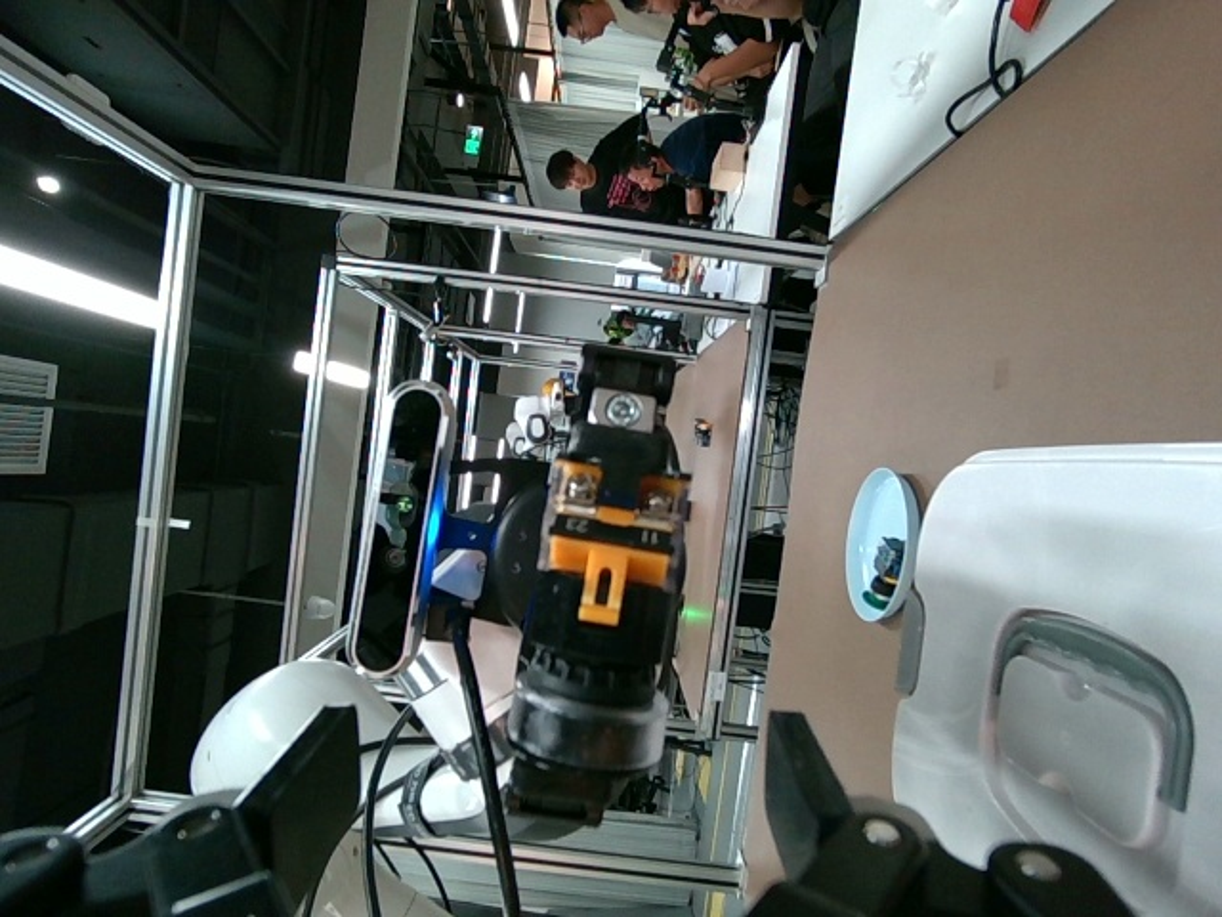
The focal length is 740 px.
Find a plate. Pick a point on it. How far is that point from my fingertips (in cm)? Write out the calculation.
Where the fingertips would meet: at (567, 731), depth ≈ 16.4 cm
Plate: at (884, 524), depth ≈ 86.9 cm
Forward = object depth - fingertip depth = 86.9 - 16.4 = 70.5 cm
Right of the fingertips ≈ 32.8 cm
Down from the fingertips ≈ 1.4 cm
Straight-line distance = √(forward² + right² + down²) = √(70.5² + 32.8² + 1.4²) = 77.8 cm
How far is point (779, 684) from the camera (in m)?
1.292
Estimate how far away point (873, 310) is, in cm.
106.6
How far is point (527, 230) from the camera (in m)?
1.373
